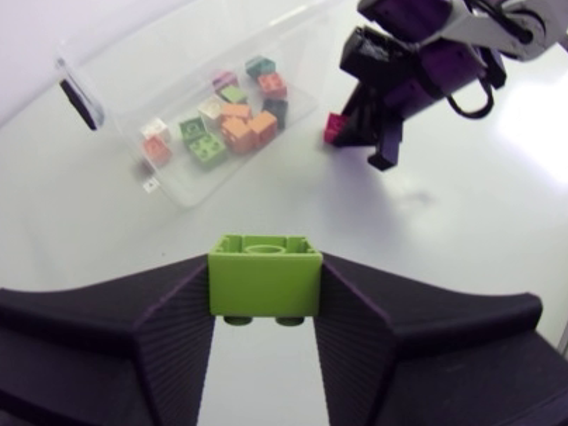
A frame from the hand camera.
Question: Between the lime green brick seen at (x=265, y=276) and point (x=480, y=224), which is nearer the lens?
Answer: Going with the lime green brick seen at (x=265, y=276).

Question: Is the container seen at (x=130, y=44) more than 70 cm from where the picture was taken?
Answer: no

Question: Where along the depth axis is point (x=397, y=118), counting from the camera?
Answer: Roughly 30.3 cm from the viewpoint.

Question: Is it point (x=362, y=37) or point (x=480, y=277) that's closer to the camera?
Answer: point (x=362, y=37)

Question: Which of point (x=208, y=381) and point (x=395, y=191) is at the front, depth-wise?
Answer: Point (x=208, y=381) is nearer.

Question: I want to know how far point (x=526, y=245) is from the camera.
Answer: Its depth is about 30.8 cm.

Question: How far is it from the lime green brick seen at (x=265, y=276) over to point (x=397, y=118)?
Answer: Close to 27.2 cm.

